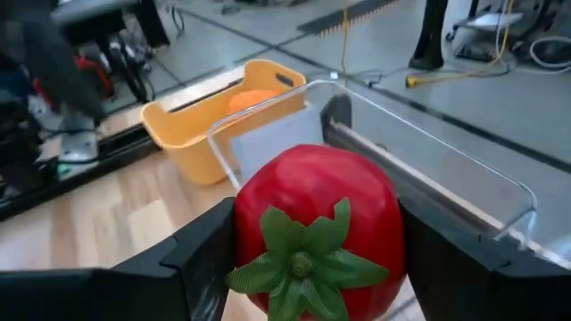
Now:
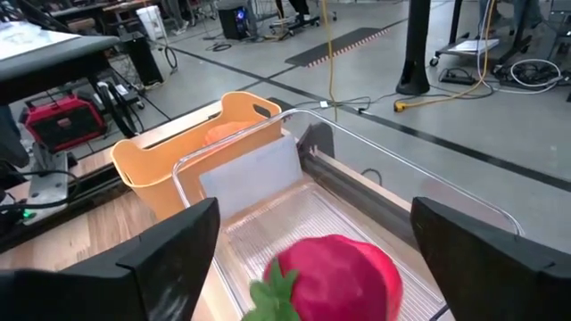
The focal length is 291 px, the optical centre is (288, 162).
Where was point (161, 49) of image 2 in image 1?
[168, 10]
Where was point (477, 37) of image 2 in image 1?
[499, 11]
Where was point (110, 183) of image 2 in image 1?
[138, 143]
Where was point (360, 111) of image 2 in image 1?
[371, 84]
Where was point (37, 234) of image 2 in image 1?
[71, 188]
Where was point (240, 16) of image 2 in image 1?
out of view
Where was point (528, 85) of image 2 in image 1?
[547, 64]
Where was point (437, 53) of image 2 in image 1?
[455, 27]
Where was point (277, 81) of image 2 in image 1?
[288, 49]
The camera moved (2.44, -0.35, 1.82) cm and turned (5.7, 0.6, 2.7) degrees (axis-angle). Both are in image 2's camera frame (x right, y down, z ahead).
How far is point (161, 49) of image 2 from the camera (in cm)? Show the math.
Match in image 1: (168, 10)
Lens distortion: small
Without the rotation = (168, 10) rotated by (-5.7, -0.6, -2.7) degrees = (164, 50)
Parallax in x = 164 − 161 = 3 px, too small to triangulate
Depth ≈ 451.5 cm
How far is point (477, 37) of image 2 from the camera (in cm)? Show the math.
Match in image 1: (499, 11)
Lens distortion: small
Without the rotation = (499, 11) rotated by (-5.7, -0.6, -2.7) degrees = (479, 38)
Parallax in x = 479 − 477 = 2 px, too small to triangulate
Depth ≈ 262.4 cm
